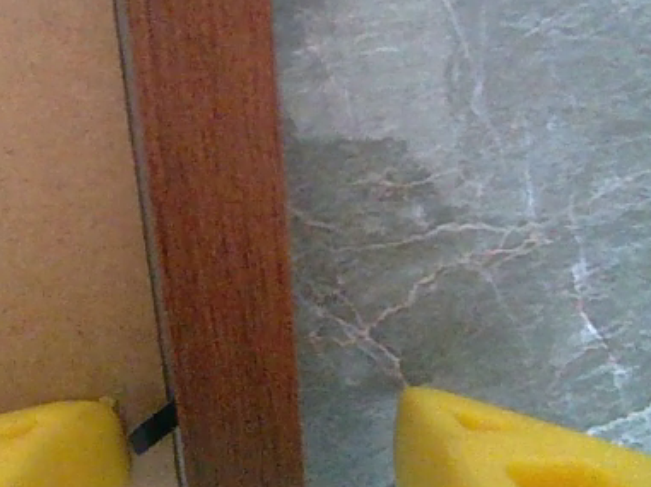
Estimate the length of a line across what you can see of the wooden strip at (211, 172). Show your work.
True size ≈ 1.5 cm
Endpoints: (145, 178), (280, 167)
Size in pixels = √((280 − 145)² + (178 − 167)²) = 135 px
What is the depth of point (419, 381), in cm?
10.0
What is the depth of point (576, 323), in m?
0.098
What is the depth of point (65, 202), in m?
0.083
